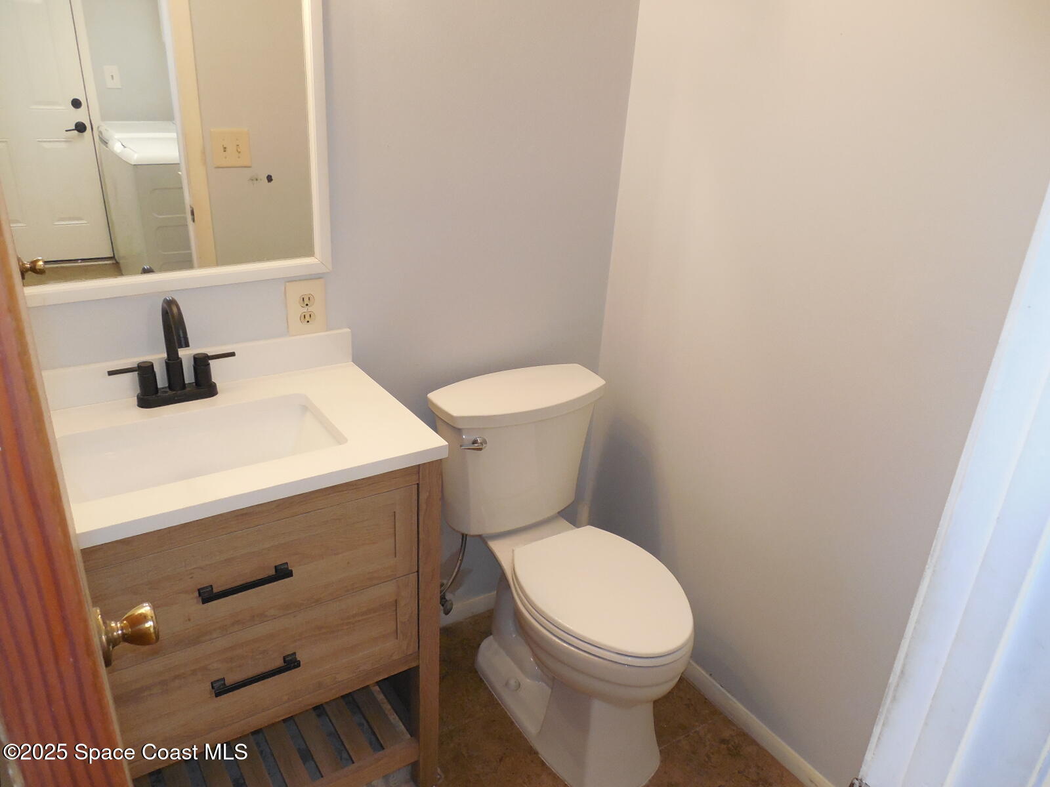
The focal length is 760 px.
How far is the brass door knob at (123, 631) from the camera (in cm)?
80.9
